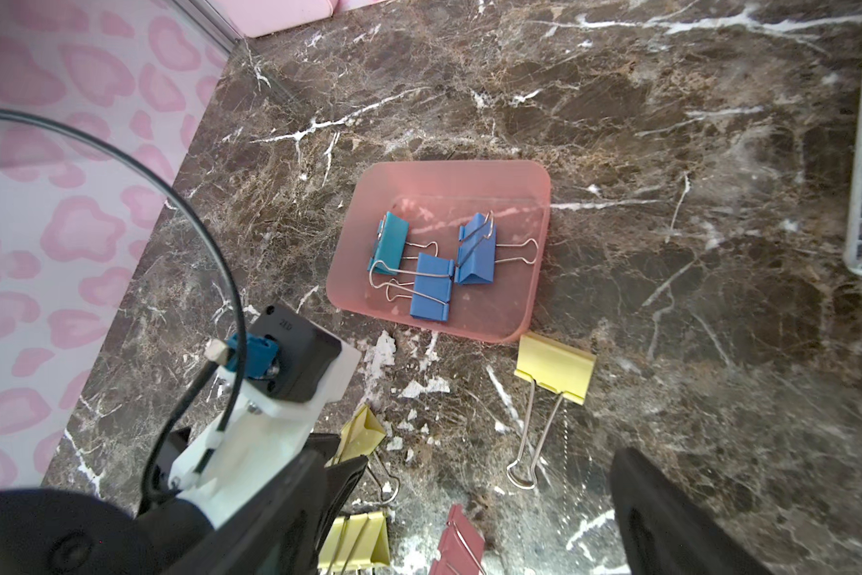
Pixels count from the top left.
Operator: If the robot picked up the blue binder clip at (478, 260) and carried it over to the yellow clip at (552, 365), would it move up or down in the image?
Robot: down
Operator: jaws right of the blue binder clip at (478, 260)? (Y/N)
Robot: N
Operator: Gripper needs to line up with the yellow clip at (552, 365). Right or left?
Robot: right
